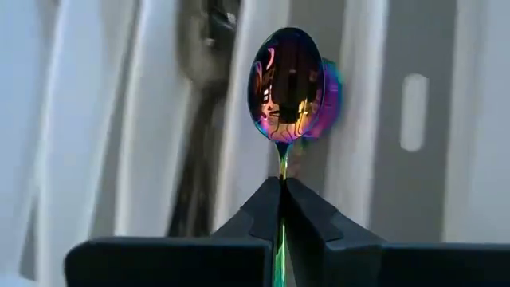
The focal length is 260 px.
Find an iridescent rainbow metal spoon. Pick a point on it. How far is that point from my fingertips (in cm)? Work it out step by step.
Where the fingertips would meet: at (281, 191), depth ≈ 11.0 cm
Iridescent rainbow metal spoon: at (289, 74), depth ≈ 9.8 cm
Ahead = object depth − fingertip depth = 9.8 − 11.0 = -1.2 cm
Right of the fingertips ≈ 0.2 cm
Down from the fingertips ≈ -4.6 cm
Total distance = √(ahead² + right² + down²) = √((-1.2)² + 0.2² + (-4.6)²) = 4.8 cm
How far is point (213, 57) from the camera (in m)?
0.159
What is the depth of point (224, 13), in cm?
15.9
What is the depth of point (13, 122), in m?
0.179
